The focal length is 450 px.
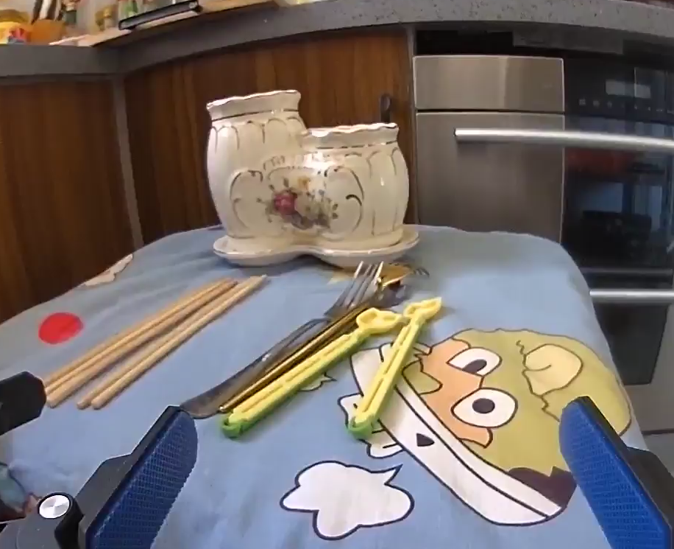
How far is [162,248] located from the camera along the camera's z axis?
1.508ft

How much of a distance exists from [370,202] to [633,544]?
11.96 inches

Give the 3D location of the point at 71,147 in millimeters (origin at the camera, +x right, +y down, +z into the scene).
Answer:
(-396, -185, 570)

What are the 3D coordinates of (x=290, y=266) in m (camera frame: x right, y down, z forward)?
(-0.041, -0.007, 0.393)

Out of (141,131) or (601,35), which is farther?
(141,131)

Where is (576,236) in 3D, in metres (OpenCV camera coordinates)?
(0.329, -0.054, 0.562)

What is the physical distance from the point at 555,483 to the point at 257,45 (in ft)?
2.05

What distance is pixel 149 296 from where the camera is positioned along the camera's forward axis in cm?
34.9

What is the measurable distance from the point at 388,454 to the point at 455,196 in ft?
1.56

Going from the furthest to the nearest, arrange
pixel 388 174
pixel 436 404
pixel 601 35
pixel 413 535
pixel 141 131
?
pixel 141 131 > pixel 601 35 > pixel 388 174 > pixel 436 404 > pixel 413 535

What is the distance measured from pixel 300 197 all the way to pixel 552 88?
0.38m

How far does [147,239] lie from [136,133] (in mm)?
182

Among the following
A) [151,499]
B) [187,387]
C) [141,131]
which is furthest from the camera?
[141,131]

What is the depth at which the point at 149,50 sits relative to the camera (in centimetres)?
59.2

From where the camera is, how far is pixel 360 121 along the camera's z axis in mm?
585

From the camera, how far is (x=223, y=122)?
35.5cm

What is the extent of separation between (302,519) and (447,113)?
0.53 m

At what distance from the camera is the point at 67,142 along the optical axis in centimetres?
56.2

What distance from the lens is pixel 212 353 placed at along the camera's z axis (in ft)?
0.85

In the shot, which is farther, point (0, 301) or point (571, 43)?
point (571, 43)

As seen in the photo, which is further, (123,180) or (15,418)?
(123,180)

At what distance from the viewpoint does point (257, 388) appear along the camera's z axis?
0.22 m

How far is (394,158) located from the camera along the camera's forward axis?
0.35 m
